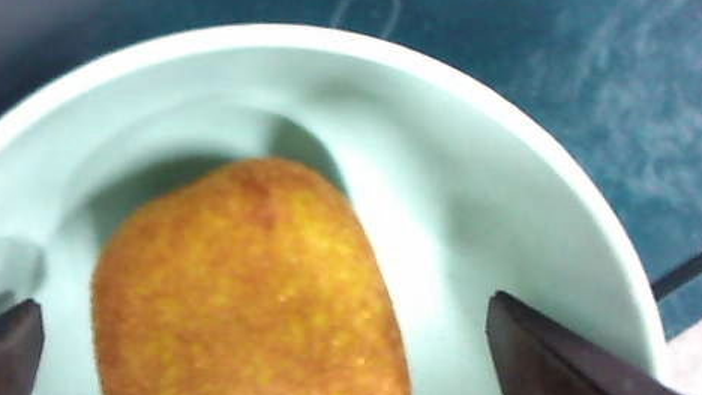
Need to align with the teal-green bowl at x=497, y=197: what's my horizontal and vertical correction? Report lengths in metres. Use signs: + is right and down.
(+0.041, -0.020)
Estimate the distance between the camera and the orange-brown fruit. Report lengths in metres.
0.109
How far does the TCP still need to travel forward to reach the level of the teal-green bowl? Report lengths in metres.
0.008
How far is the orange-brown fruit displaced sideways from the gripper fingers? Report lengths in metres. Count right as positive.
-0.004
